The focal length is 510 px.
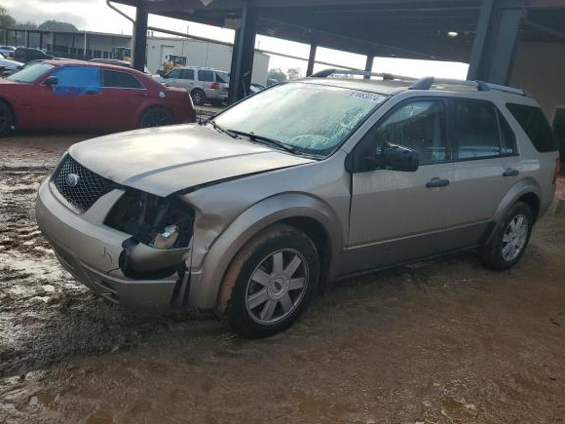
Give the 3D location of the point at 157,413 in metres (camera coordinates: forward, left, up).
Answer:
(2.57, 0.62, -1.01)

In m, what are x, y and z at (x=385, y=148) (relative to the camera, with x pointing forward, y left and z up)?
(3.63, -0.73, 0.45)

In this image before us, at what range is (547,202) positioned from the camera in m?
5.44

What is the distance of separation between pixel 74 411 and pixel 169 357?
65cm

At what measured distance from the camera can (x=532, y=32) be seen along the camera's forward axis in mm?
13267

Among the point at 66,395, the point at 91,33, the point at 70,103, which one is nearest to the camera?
the point at 66,395

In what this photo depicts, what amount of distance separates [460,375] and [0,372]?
267 centimetres

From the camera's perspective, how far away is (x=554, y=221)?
319 inches

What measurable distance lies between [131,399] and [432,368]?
1830mm

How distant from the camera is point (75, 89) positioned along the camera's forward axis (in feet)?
31.5

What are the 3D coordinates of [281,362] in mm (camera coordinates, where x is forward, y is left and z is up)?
(3130, 8, -915)

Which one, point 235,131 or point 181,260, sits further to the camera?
point 235,131

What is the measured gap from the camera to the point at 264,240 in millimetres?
3082

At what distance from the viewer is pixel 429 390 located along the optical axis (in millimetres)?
3020

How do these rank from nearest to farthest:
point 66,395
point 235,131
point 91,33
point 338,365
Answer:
point 66,395
point 338,365
point 235,131
point 91,33

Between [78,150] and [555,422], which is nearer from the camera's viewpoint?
[555,422]

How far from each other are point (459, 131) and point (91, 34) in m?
58.2

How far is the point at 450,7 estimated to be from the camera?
32.5 feet

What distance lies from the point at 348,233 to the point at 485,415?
1.39 m

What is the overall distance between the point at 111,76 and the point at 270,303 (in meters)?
8.17

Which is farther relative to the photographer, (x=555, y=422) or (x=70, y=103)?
(x=70, y=103)

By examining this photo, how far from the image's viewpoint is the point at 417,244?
4.10 meters

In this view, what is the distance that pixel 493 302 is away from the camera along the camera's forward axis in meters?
4.44
